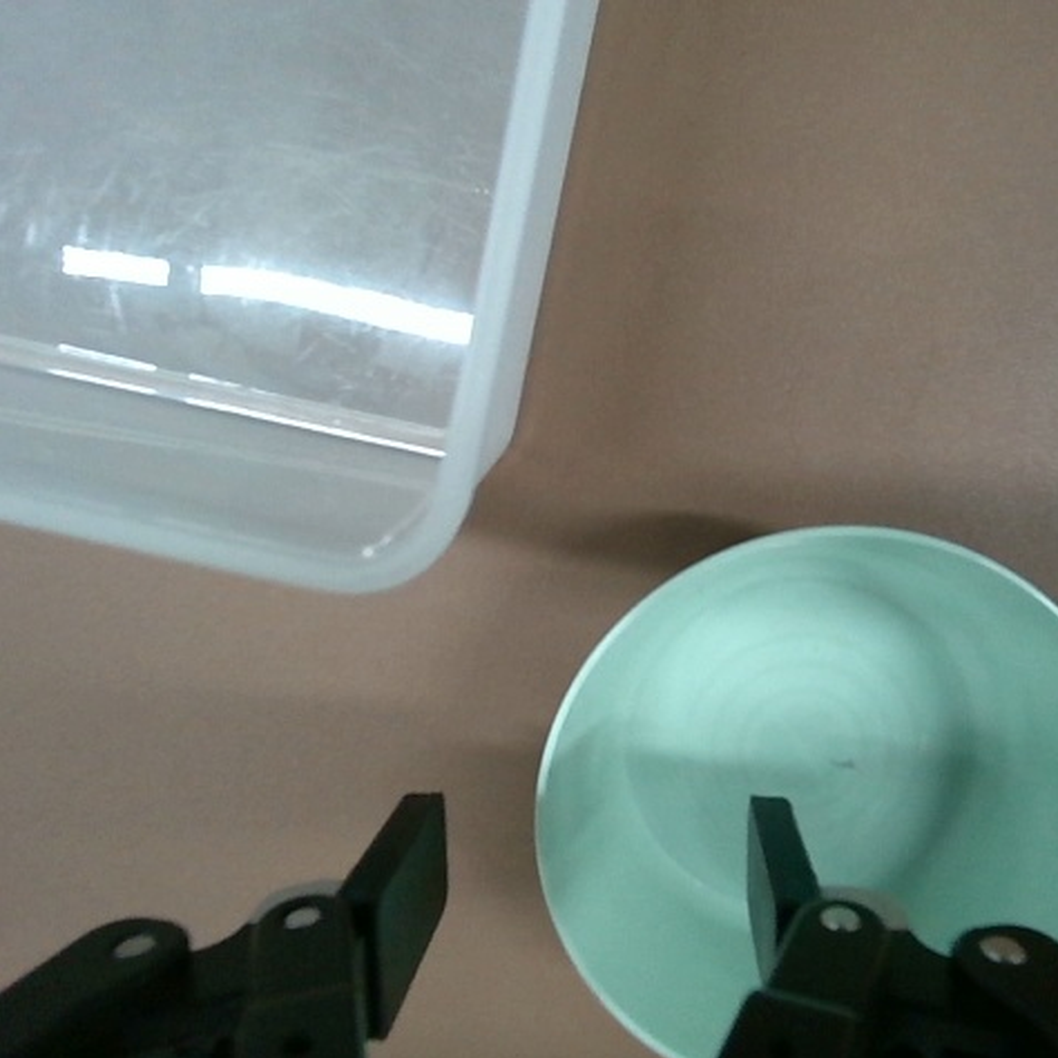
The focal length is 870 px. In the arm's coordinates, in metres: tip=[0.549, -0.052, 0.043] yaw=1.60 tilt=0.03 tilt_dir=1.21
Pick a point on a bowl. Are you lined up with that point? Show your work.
Bowl: pixel (864, 715)
Spot straight below the gripper: (598, 809)
Gap right in the picture ≈ 0.065 m
Gap up in the picture ≈ 0.015 m
Picture right, in the arm's axes = (cos(yaw), sin(yaw)) = (cos(1.60), sin(1.60)) = (-0.029, 1.000)
Picture up, in the arm's axes = (-sin(yaw), cos(yaw)) = (-1.000, -0.029)
Move = gap right * picture right + gap up * picture up = 0.065 * (-0.029, 1.000) + 0.015 * (-1.000, -0.029) = (-0.017, 0.065) m
Target = tip + move = (0.549, -0.052) + (-0.017, 0.065) = (0.532, 0.013) m
Distance to move = sqrt((-0.017)^2 + 0.065^2) = 0.067 m
Lined up (within 0.02 m)? 0.067 >= 0.02, so no
